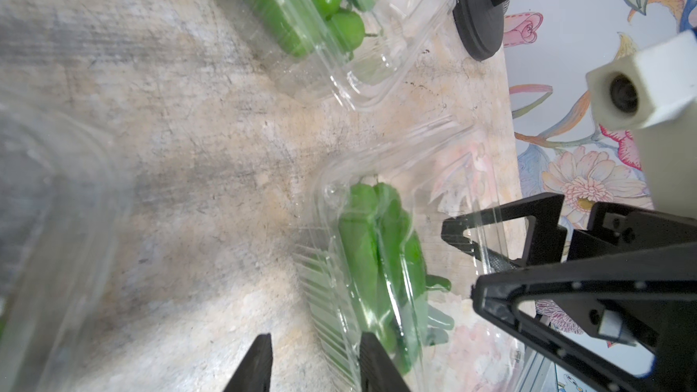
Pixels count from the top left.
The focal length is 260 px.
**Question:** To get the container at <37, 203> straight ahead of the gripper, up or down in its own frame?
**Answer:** up

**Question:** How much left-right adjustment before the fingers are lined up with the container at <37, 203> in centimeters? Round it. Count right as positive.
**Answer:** -10

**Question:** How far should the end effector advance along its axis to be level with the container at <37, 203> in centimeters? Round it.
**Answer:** 2

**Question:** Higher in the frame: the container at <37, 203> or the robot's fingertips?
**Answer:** the container at <37, 203>

